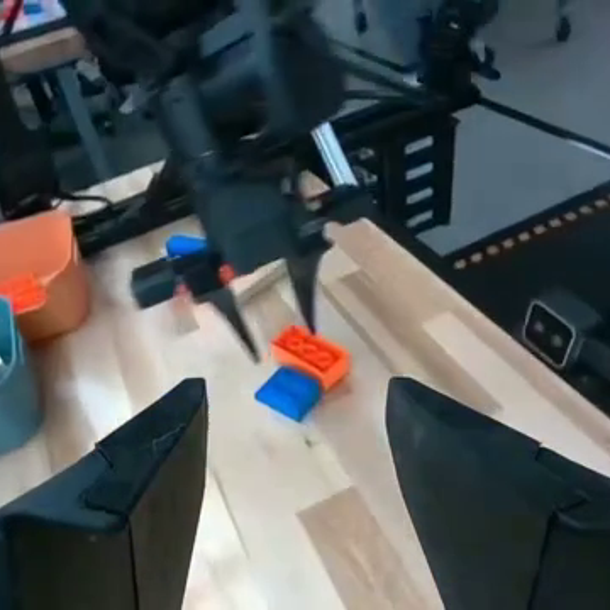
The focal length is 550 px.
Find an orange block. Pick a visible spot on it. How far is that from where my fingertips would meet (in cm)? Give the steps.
Where the fingertips would meet: pixel (297, 406), depth ≈ 11.0 cm
Orange block: pixel (302, 349), depth ≈ 47.9 cm
Ahead = object depth - fingertip depth = 47.9 - 11.0 = 36.9 cm
Right of the fingertips ≈ 3.9 cm
Down from the fingertips ≈ 1.5 cm
Straight-line distance = √(ahead² + right² + down²) = √(36.9² + 3.9² + 1.5²) = 37.1 cm
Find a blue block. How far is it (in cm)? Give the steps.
Position in the image: (292, 392)
Edges: (268, 380), (315, 404)
Size in the image = √((315 - 268)² + (404 - 380)²) = 53 px
Actual size ≈ 4.4 cm
Depth = focal length × actual size / size in the image = 550 × 4.4 / 53 = 45.7 cm
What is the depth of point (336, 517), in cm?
38.3
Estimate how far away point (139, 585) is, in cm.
6.2
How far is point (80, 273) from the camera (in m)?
0.59
